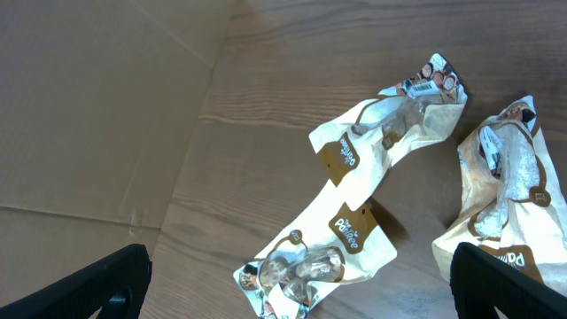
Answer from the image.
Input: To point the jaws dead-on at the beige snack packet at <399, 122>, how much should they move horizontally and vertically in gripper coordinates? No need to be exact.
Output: 6 in to the right; 2 in down.
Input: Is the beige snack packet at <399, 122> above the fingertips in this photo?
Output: Yes.
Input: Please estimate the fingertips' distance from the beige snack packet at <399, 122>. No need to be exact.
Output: 13 in.
